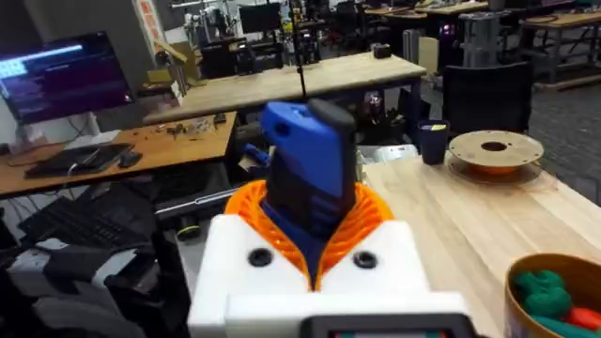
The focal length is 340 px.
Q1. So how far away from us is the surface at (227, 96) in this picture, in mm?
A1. 2538 mm

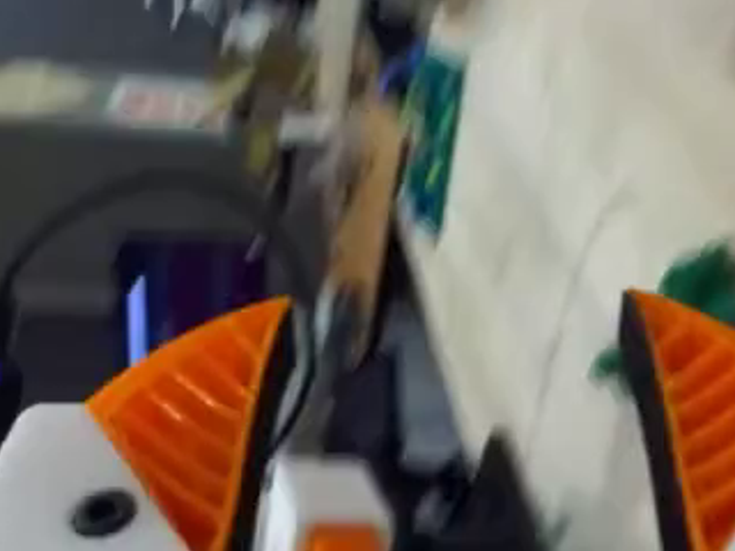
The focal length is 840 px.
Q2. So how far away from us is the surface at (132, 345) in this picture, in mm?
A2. 2278 mm

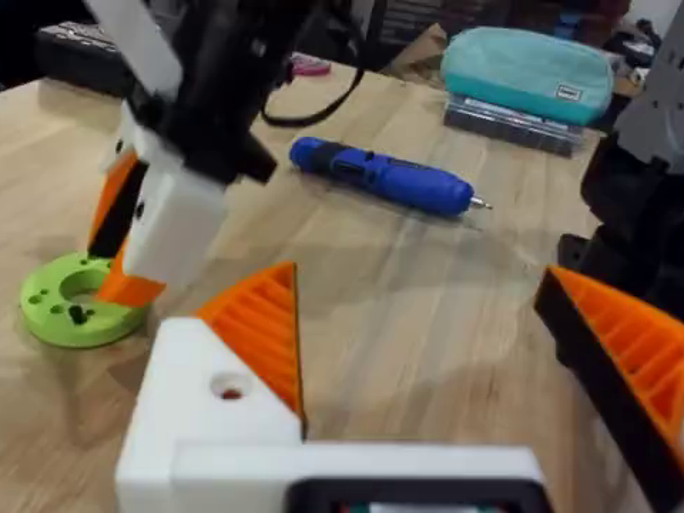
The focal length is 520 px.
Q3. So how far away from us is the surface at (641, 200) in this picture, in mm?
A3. 366 mm

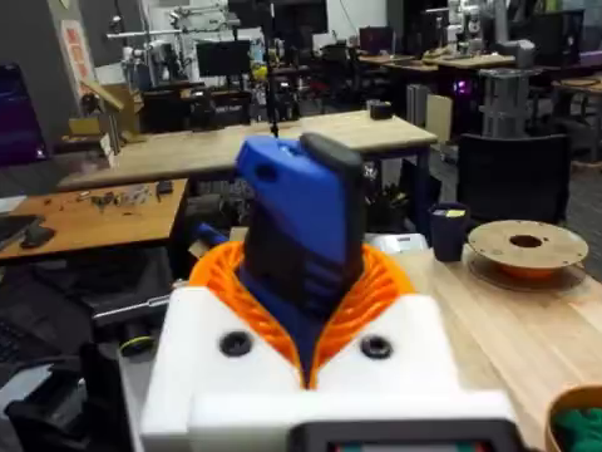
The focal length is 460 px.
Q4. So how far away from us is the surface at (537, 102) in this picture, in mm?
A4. 3970 mm

